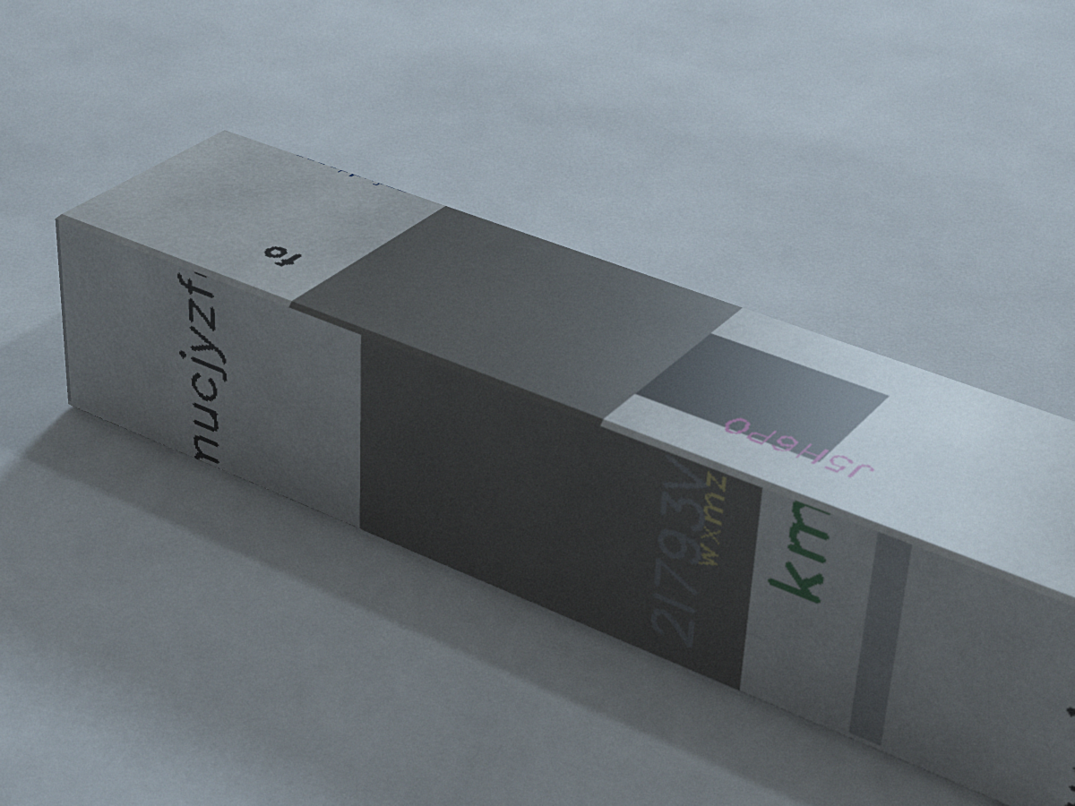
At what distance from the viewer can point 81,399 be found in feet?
1.34

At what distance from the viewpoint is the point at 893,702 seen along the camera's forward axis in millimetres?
335

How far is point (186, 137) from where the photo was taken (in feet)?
1.66

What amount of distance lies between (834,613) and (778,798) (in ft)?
0.09

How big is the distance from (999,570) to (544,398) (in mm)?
73

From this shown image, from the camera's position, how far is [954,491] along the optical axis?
33.2 cm

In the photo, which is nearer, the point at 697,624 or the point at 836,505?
the point at 836,505

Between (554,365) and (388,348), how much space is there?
0.086 ft

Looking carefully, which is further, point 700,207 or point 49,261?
point 700,207

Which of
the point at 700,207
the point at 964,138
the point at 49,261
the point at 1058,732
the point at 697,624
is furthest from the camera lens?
the point at 964,138

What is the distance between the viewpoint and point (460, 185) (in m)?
0.49

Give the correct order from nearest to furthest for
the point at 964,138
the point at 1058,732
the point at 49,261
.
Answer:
1. the point at 1058,732
2. the point at 49,261
3. the point at 964,138

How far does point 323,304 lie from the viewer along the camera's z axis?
369 mm

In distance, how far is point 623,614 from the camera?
357 mm

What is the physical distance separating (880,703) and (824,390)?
0.159 ft

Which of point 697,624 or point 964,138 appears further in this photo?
point 964,138

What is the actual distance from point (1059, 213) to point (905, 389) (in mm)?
153

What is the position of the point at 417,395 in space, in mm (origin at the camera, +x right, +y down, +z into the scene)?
(-18, -1, 362)

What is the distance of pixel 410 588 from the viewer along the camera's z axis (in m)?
0.37

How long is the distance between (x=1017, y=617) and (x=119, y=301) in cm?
16.0

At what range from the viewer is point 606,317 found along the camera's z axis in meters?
0.37

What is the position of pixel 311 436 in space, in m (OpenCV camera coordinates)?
(-0.036, 0.005, 0.379)

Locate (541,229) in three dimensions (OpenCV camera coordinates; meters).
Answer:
(0.001, -0.035, 0.477)
